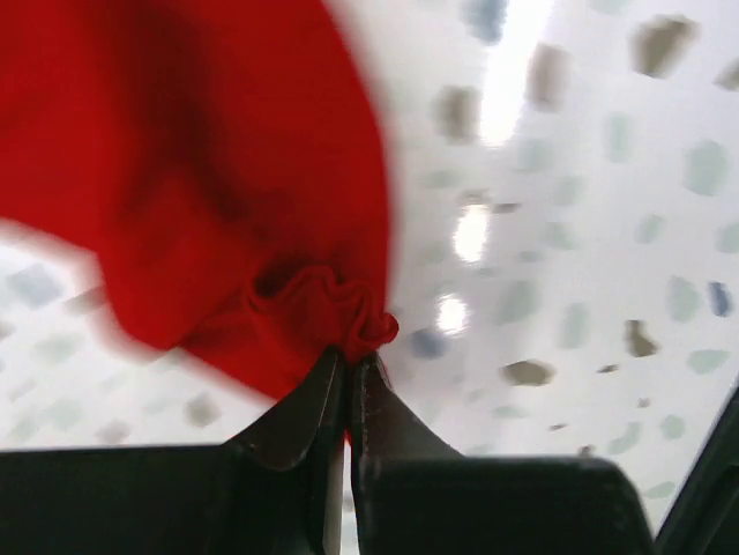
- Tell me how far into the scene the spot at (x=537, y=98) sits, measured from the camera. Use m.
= 0.146
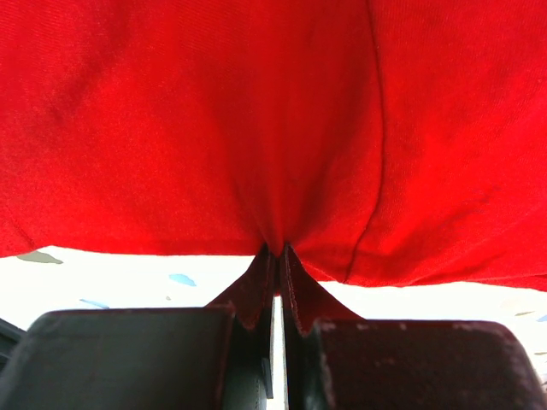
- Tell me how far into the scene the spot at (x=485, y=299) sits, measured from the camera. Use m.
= 0.194
